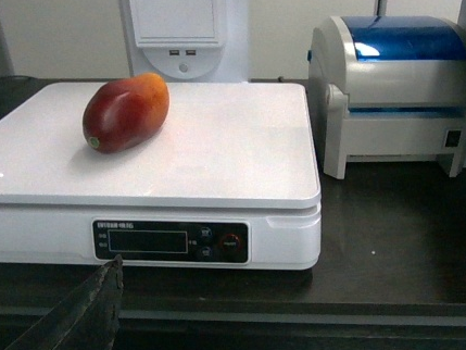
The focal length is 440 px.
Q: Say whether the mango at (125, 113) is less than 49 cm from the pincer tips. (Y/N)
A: Y.
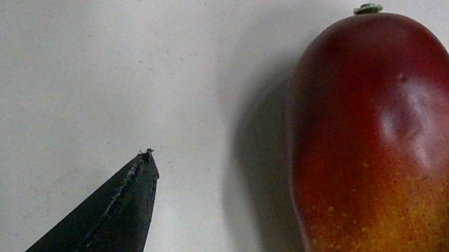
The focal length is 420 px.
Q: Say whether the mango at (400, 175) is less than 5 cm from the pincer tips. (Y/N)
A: Y.
